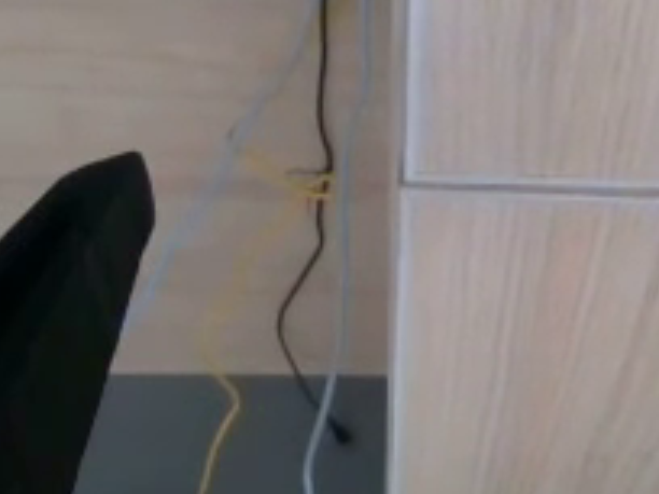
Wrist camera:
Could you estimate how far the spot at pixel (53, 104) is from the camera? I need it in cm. ~105.5 centimetres.
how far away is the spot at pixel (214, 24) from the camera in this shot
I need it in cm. ~96.3 centimetres.
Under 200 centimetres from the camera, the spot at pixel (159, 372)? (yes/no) Yes.
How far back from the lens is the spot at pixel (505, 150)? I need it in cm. ~35.9 centimetres.
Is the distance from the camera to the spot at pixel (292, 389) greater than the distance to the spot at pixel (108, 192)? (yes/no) Yes.
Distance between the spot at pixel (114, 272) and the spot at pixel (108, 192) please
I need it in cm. ~0.9 centimetres.
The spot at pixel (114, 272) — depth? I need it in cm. ~12.9 centimetres.
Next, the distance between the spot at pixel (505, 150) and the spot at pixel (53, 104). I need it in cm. ~76.5 centimetres.
